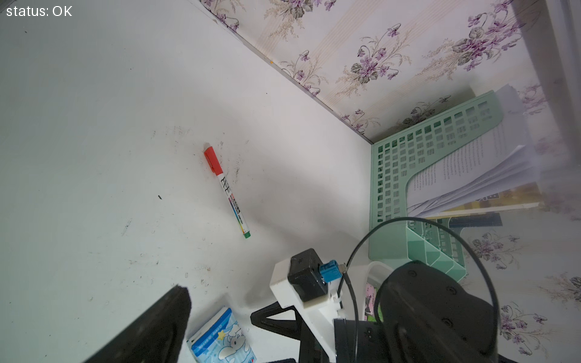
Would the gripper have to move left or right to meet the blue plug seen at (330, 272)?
The blue plug seen at (330, 272) is positioned to the gripper's right.

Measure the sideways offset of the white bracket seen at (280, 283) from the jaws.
Measured sideways from the fingers, the position of the white bracket seen at (280, 283) is 6 millimetres to the left.

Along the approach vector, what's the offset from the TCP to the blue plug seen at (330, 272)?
Measured along the approach axis, the fingertips are short of the blue plug seen at (330, 272) by 75 millimetres.

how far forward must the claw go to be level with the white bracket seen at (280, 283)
Along the tool axis, the white bracket seen at (280, 283) sits beyond the tool tip by 67 millimetres.

